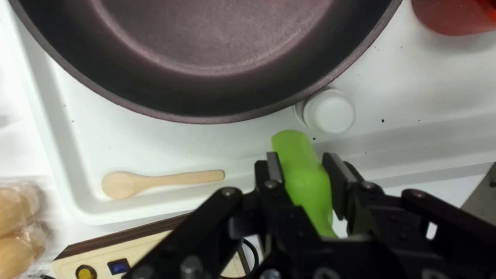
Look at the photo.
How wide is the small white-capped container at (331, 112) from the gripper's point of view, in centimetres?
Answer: Approximately 3.7 centimetres
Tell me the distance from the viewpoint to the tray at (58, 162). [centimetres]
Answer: Approximately 27.6 centimetres
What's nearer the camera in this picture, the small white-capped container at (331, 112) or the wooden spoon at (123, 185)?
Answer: The small white-capped container
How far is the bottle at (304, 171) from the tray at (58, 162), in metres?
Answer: Approximately 0.247 metres
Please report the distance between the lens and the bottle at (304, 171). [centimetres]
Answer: Approximately 15.3 centimetres
